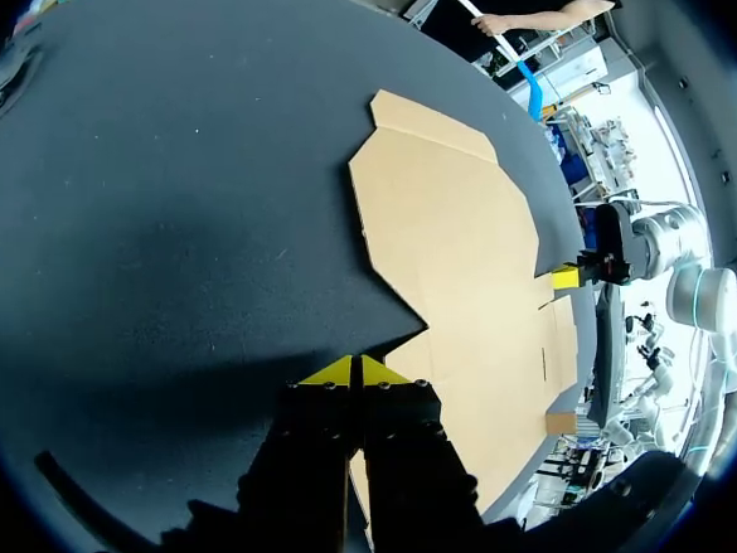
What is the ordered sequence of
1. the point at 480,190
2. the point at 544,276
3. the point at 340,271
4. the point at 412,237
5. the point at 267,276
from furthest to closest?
the point at 544,276
the point at 480,190
the point at 412,237
the point at 340,271
the point at 267,276

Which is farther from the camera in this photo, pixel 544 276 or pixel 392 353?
pixel 544 276

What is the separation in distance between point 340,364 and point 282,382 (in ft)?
0.104

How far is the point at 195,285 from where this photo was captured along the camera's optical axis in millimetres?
94

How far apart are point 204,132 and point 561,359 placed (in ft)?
1.431

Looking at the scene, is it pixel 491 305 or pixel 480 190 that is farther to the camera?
pixel 480 190

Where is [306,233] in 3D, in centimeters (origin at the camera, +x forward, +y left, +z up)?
(12.7, 3.0, 2.1)

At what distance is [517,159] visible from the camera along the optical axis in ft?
1.058

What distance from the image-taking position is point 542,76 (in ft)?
7.300

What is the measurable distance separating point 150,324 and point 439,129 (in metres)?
0.254

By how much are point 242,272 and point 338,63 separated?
182 mm

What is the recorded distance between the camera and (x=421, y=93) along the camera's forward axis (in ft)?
0.704

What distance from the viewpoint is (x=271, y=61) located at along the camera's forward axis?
130 millimetres

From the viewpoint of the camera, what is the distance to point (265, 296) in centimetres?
11.0

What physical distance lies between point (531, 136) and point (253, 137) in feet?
1.844

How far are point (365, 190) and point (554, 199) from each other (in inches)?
18.23

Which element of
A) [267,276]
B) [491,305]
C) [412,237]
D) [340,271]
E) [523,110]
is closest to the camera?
[267,276]

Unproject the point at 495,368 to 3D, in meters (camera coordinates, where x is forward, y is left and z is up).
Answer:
(0.193, -0.105, -0.077)

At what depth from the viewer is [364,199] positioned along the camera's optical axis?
14.3 centimetres

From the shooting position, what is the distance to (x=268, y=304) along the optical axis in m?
0.111

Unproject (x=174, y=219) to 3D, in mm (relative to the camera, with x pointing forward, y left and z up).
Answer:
(92, 85, 24)

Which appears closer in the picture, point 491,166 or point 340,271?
point 340,271

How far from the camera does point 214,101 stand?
0.106 metres
